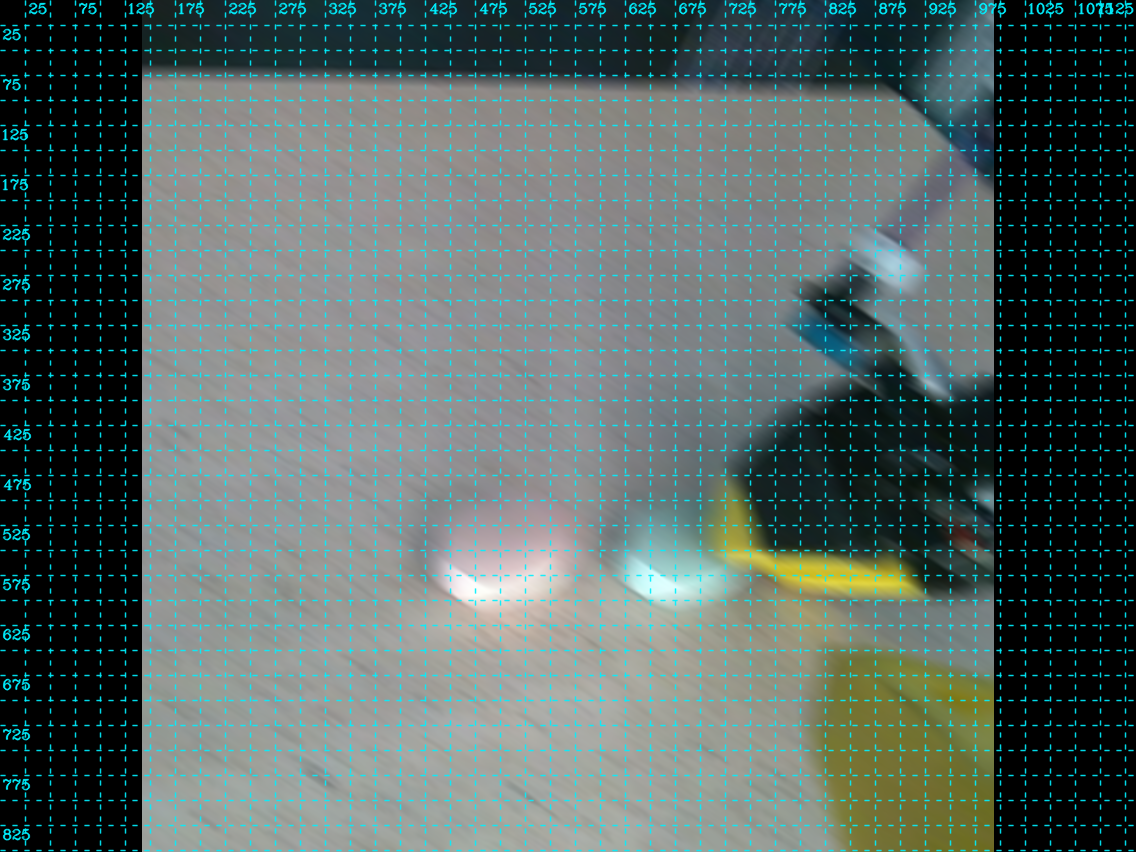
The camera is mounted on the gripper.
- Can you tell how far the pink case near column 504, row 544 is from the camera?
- 34.9 cm
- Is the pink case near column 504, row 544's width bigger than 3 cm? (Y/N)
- Y
